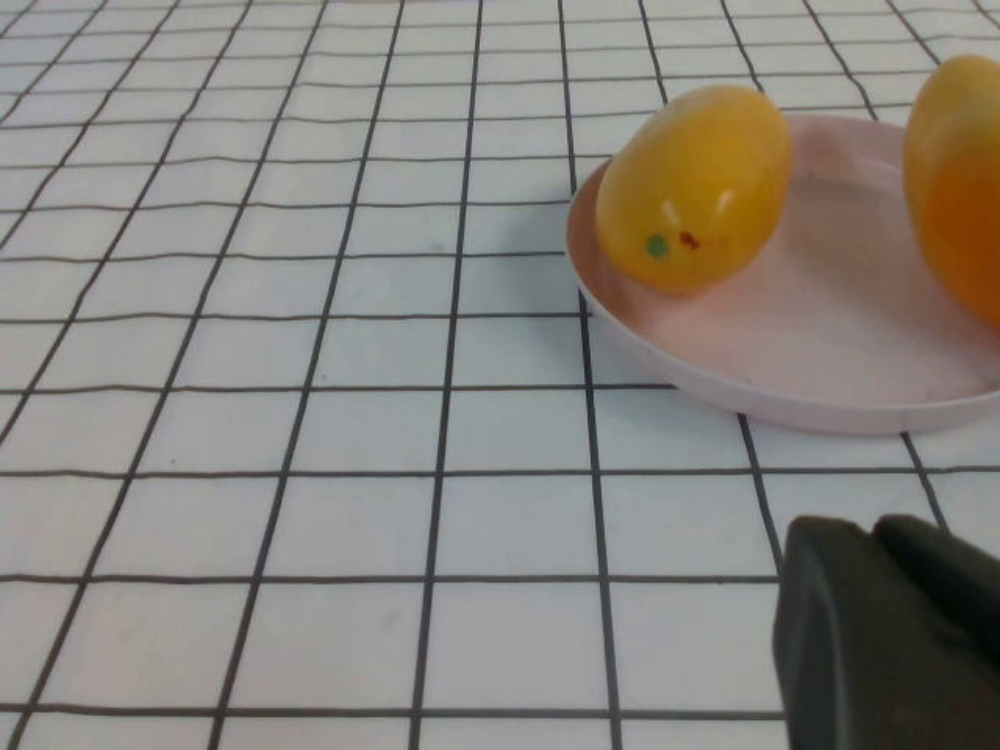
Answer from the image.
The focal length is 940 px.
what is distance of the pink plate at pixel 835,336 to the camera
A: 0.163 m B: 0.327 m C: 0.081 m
B

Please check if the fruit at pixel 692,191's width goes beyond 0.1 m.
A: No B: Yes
A

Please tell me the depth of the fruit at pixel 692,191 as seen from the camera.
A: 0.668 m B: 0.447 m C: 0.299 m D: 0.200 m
C

